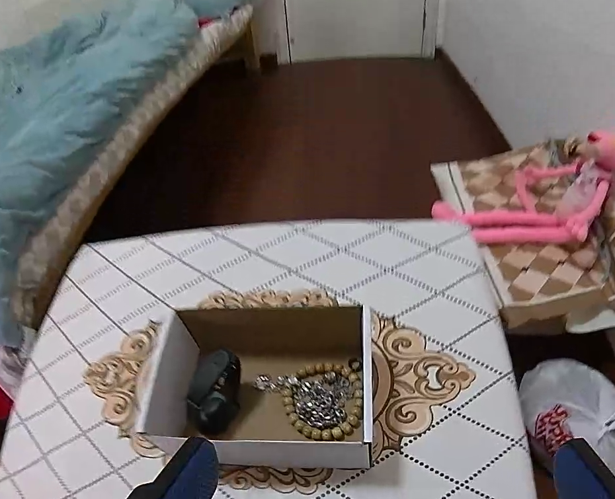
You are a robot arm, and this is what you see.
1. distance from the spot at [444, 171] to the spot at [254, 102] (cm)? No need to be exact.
approx. 129 centimetres
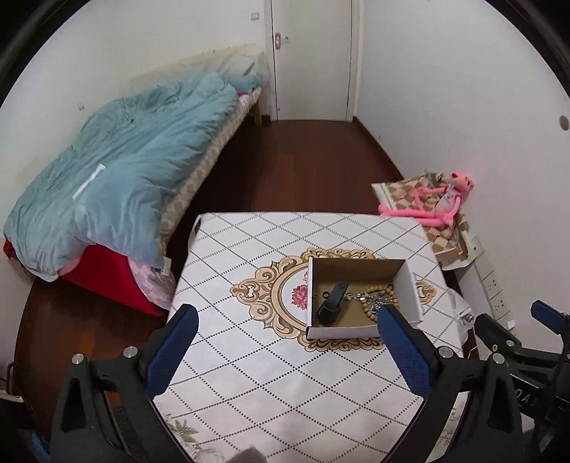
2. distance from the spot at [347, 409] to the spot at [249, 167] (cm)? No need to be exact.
approx. 156 centimetres
